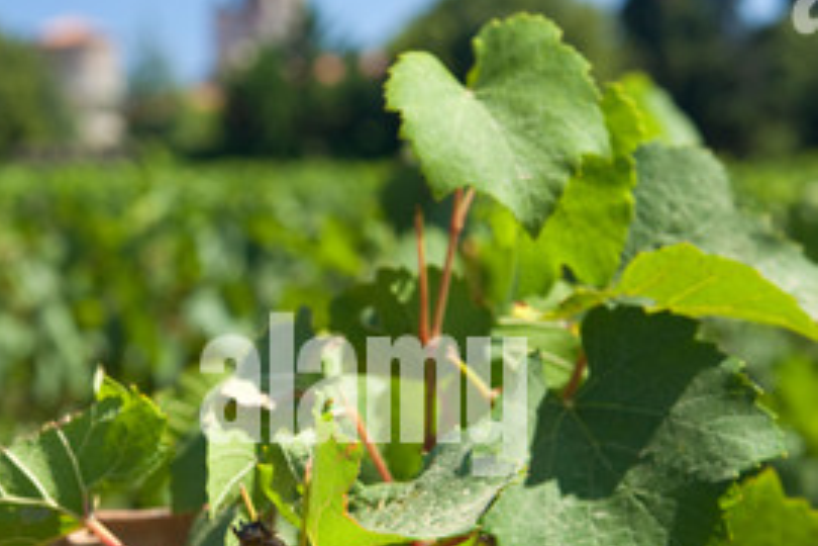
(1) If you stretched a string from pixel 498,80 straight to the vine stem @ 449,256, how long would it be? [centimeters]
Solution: 7.7 centimeters
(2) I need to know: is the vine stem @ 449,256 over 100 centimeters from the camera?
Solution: no
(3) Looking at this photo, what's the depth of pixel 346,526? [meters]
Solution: 0.712 meters
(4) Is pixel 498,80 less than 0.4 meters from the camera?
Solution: no
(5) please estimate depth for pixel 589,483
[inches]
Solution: 31.1 inches
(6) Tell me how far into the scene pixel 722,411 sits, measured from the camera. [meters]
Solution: 0.790 meters
